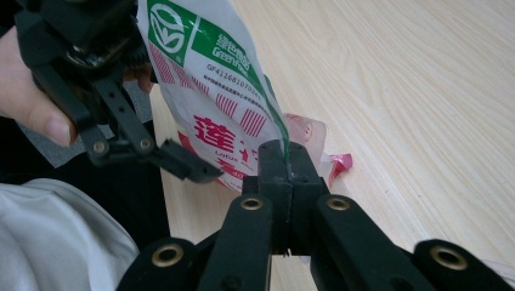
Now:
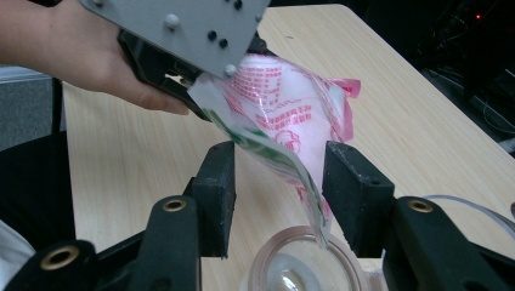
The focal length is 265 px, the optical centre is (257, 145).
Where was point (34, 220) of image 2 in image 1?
[131, 211]
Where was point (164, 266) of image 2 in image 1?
on the gripper
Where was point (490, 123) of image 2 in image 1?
out of view
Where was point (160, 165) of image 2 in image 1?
hidden
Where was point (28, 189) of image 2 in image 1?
[124, 181]
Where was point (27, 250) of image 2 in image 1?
[128, 243]
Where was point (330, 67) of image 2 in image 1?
[450, 21]
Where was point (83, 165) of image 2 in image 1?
hidden
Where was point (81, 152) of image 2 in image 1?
hidden
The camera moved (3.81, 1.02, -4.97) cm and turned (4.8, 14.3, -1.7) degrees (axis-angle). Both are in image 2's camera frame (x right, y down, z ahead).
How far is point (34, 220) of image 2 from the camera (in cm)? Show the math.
Same point in image 1: (131, 211)
Lens distortion: small
With the camera's turn undone = (131, 211) rotated by (-4.8, -14.3, 1.7) degrees = (29, 244)
Shift in y = 244 - 220 = 24 px
Pixels from centre = 244 - 145 = 99 px
Depth = (focal length · move down - pixels from centre · move ahead) / shift = (265 · 1.02 - 99 · (-4.97)) / 24 = (270.3 - (-492.03)) / 24 = 762.33 / 24 = 31.8 cm
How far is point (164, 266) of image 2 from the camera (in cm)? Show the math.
Same point in image 1: it moves with the camera, so can't triangulate
Depth by eye ≈ 5.0 cm
